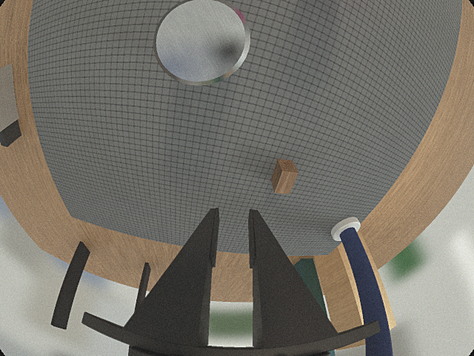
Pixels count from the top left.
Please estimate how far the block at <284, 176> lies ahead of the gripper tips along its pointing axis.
around 15.5 cm
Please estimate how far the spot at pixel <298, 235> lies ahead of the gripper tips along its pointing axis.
around 19.3 cm
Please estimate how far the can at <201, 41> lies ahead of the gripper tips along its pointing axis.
around 7.6 cm
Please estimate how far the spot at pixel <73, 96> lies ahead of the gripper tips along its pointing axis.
around 17.4 cm
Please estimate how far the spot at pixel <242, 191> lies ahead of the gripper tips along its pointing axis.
around 18.7 cm
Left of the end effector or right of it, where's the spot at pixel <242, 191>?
right
